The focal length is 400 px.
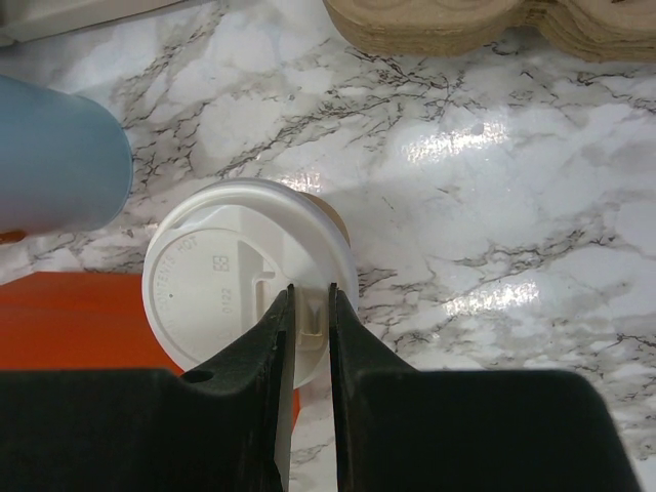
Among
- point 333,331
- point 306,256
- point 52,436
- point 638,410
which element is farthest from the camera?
point 638,410

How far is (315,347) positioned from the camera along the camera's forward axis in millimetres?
150

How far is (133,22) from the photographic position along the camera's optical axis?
291mm

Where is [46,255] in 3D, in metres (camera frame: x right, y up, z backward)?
(-0.238, -0.006, -0.333)

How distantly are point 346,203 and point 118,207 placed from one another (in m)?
0.18

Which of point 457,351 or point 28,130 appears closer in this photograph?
point 28,130

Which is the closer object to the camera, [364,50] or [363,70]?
[364,50]

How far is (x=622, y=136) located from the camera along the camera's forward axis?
24.7 cm

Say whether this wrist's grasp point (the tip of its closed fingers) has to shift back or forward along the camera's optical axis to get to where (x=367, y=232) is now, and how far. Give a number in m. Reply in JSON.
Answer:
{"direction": "forward", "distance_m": 0.134}

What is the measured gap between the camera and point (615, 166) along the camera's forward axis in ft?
0.82

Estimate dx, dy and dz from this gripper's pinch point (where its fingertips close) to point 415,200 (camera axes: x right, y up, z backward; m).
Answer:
(0.064, 0.052, -0.126)

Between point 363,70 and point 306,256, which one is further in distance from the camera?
point 363,70

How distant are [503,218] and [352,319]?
19.3 centimetres

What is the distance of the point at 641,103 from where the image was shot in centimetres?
24.3

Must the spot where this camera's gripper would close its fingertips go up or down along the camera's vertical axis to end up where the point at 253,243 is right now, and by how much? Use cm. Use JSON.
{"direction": "up", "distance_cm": 2.1}

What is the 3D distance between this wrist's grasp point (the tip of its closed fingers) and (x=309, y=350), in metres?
0.02

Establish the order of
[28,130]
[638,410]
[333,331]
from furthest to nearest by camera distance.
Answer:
[638,410]
[28,130]
[333,331]

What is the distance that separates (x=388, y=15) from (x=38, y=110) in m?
0.21

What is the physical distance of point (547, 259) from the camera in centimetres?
26.5

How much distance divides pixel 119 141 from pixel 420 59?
8.80 inches

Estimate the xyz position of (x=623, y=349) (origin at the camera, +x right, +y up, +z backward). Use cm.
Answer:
(19.5, -6.7, -26.4)

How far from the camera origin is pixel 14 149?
215 mm

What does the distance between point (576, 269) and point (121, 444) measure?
0.29 meters

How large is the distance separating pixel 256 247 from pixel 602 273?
235mm

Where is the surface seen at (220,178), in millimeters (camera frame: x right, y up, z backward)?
(-81, 51, -297)

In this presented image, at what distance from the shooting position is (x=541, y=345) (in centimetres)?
27.4

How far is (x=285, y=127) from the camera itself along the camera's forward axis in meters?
0.28
